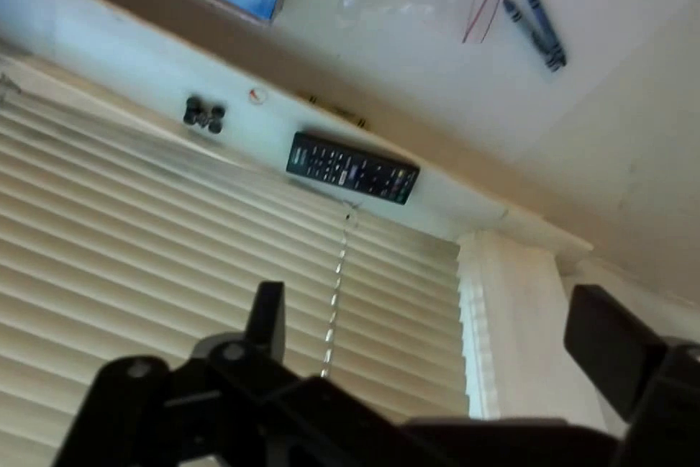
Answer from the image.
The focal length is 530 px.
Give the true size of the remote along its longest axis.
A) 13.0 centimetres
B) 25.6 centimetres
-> A
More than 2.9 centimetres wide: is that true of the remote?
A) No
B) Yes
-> B
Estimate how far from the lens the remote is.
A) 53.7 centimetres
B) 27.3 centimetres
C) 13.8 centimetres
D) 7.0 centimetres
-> A
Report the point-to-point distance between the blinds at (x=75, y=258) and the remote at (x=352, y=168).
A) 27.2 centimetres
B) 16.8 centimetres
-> A
